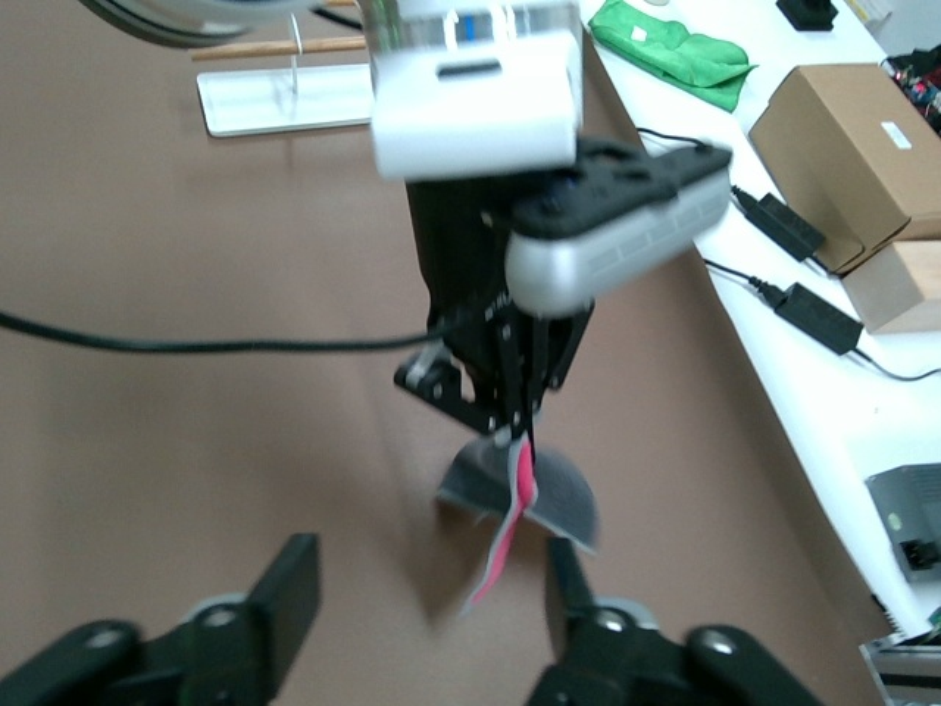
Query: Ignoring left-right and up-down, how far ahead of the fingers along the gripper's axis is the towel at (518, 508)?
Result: ~20.9 centimeters.
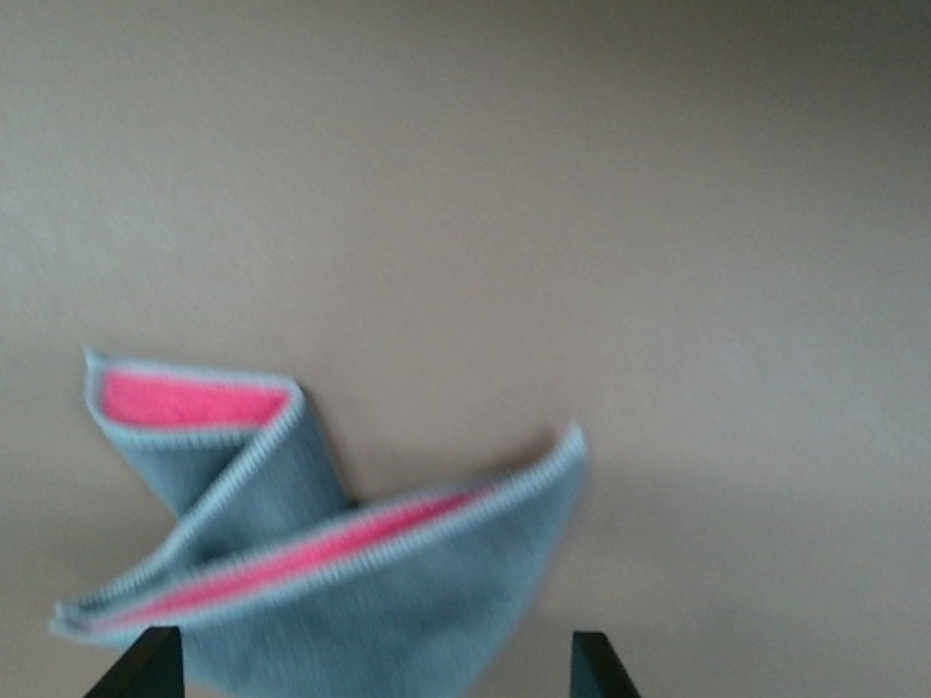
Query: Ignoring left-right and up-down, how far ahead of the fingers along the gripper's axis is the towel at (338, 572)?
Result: ~7.8 centimeters.
